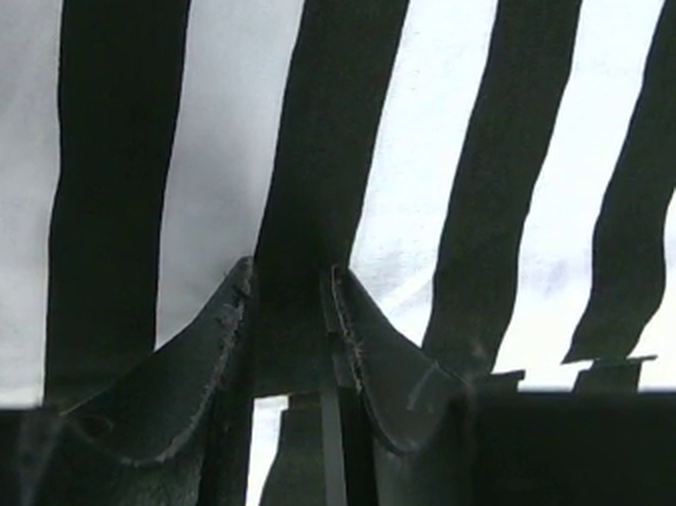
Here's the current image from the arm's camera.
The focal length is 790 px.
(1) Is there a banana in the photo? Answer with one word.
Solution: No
(2) How far sideways must you move the gripper to be aligned with the point at <269, 1>? Report lengths in cm.
Solution: 0.3 cm left
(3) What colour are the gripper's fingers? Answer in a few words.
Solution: Black or dark grey
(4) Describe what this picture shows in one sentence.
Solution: Two dark gripper fingers with worn edges are seen close up against fabric with wide black and white stripes.
